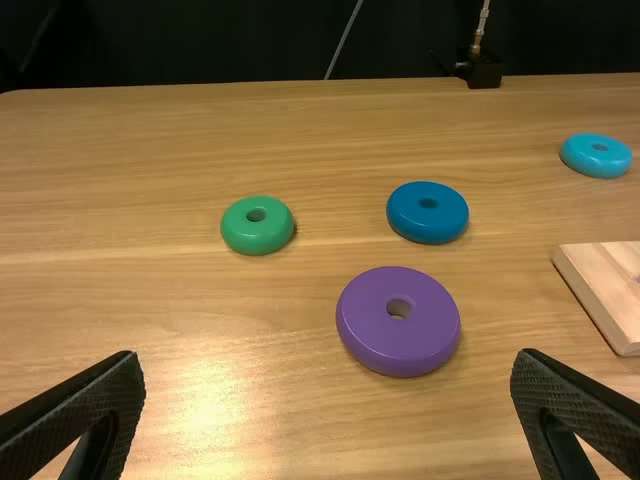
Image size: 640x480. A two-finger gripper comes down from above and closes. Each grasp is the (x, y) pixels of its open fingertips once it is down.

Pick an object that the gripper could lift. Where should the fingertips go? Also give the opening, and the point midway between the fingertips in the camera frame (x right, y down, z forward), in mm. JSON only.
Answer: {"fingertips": [[328, 307], [468, 341]], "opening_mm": 90, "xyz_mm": [46, 55, 250]}

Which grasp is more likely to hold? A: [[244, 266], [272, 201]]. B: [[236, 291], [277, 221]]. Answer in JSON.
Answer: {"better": "A", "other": "finger_hits_object"}

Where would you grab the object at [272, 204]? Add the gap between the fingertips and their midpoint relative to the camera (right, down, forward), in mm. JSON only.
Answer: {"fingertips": [[208, 237], [305, 224]], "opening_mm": 79, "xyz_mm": [-53, -6, 318]}

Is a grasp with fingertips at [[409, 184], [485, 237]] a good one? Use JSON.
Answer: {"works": true}

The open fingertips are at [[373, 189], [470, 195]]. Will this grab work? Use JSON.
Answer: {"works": false, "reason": "slips"}

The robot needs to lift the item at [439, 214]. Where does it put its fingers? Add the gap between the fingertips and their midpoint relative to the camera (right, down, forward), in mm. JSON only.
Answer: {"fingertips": [[375, 206], [479, 227]], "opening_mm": 88, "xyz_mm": [87, -18, 332]}

